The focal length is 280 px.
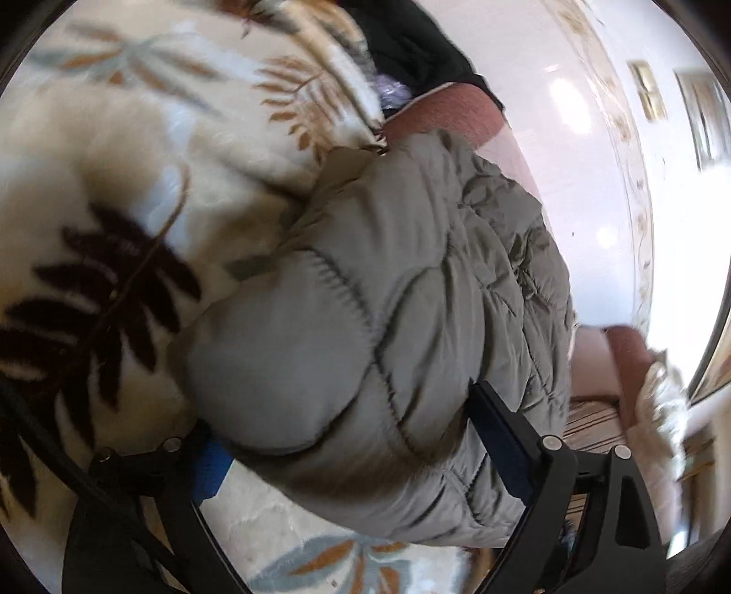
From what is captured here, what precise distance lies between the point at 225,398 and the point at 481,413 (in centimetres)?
8.8

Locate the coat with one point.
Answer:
(388, 320)

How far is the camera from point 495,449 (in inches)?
3.24

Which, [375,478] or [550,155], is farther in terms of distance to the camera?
[550,155]

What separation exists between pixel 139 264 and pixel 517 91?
2.424 ft

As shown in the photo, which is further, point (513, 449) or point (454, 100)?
point (454, 100)

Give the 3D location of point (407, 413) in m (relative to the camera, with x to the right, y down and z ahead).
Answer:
(0.015, 0.037, 0.091)

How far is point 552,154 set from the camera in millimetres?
511

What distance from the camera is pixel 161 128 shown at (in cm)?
8.7

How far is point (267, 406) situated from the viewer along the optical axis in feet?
0.22

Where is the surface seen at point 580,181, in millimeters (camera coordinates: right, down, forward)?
(572, -331, 525)

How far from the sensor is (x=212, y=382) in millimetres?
63

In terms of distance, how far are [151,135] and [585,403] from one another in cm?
102.9

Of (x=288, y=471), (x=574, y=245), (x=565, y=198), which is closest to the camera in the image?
(x=288, y=471)

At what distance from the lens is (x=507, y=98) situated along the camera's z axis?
1.488 ft

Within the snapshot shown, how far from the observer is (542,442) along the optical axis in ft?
0.22

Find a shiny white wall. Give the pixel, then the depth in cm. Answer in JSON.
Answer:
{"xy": [588, 182], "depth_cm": 51.7}

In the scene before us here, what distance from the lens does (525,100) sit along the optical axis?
0.44m

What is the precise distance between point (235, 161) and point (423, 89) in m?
0.37
